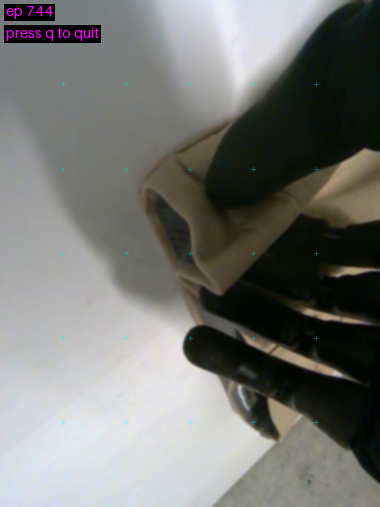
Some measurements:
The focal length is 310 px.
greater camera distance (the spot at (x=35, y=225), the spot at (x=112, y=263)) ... The spot at (x=112, y=263).
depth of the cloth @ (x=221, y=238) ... 103 millimeters.
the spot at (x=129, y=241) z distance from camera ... 137 millimeters.
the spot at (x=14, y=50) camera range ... 85 millimeters.
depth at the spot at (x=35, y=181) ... 103 millimeters.
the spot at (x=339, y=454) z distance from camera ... 559 millimeters.
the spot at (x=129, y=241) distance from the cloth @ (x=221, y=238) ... 51 millimeters.
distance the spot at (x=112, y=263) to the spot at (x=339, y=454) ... 633 millimeters.
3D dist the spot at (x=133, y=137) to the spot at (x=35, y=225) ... 47 millimeters.
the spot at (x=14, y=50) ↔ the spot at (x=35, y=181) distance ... 37 millimeters.
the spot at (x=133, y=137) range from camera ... 116 millimeters.
